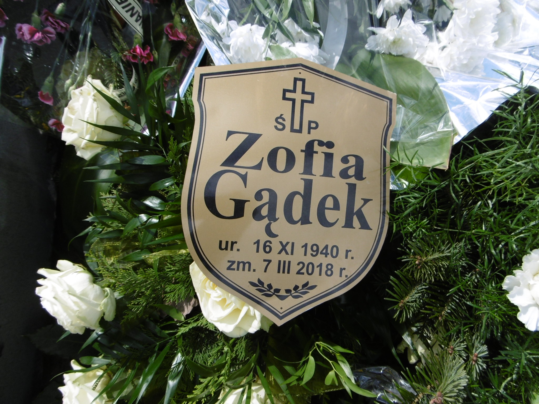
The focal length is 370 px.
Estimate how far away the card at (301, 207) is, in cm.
37.1
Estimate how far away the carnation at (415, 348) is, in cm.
45.5
